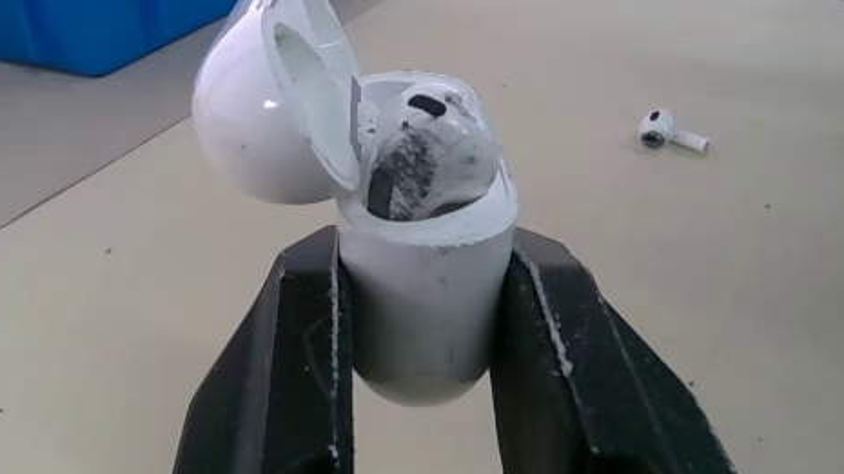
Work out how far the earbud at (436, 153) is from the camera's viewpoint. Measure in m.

roughly 0.076 m

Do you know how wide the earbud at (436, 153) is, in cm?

roughly 1.4 cm

